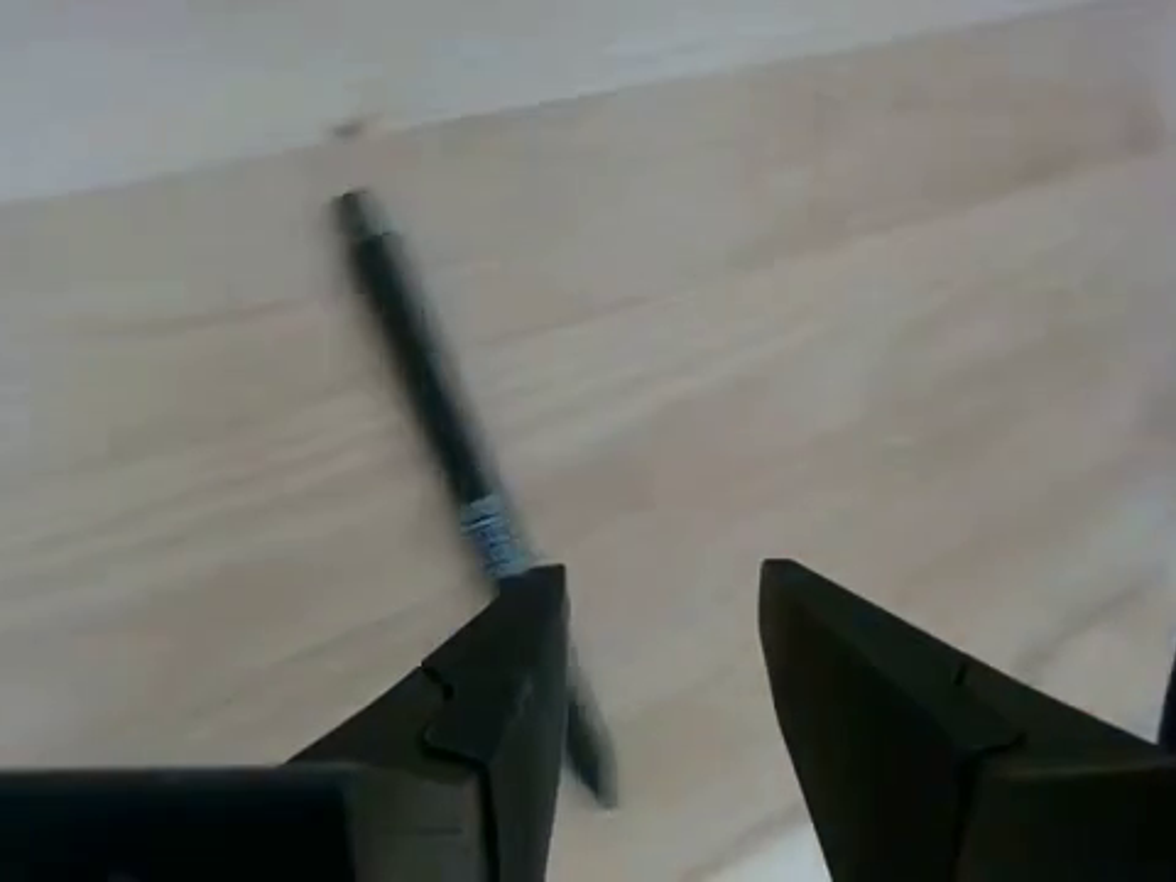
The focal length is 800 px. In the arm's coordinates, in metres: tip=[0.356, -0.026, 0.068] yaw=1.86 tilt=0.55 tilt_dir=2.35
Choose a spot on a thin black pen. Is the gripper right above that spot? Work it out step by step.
Thin black pen: pixel (437, 410)
Where the gripper would land: (474, 507)
Offset right in the picture ≈ -0.008 m
Offset up in the picture ≈ 0.021 m
Picture right, in the arm's axes = (cos(yaw), sin(yaw)) = (cos(1.86), sin(1.86)) = (-0.285, 0.958)
Picture up, in the arm's axes = (-sin(yaw), cos(yaw)) = (-0.958, -0.285)
Move = offset right × picture right + offset up × picture up = -0.008 × (-0.285, 0.958) + 0.021 × (-0.958, -0.285) = (-0.018, -0.014) m
Goal = tip + move = (0.356, -0.026) + (-0.018, -0.014) = (0.338, -0.040) m
Distance to move = √((-0.018)² + (-0.014)²) = 0.023 m
Lined up (within 0.02 m)? 0.023 ≥ 0.02, so no
